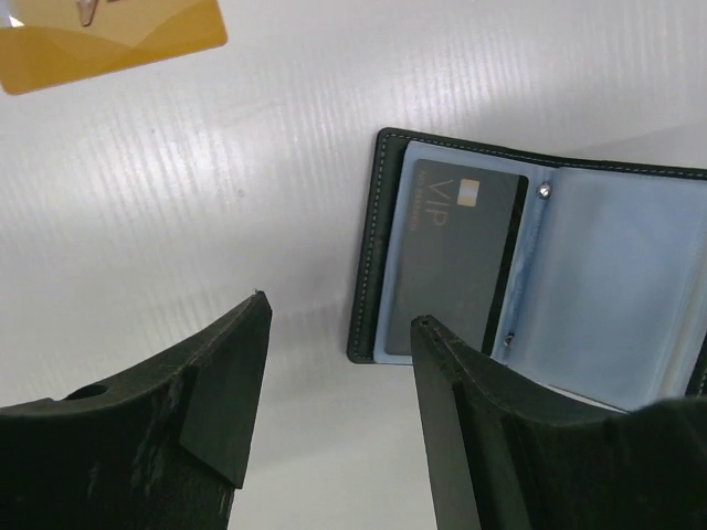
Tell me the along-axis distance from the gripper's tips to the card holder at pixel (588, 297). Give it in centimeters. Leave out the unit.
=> 2.7
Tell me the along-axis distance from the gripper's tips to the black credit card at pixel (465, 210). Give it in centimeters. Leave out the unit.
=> 5.6
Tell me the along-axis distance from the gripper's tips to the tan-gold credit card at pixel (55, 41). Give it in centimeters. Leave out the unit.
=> 8.7
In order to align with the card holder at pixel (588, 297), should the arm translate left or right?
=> right
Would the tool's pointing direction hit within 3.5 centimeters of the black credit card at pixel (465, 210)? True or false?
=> false
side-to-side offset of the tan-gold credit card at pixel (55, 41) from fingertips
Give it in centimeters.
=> left: 10.6
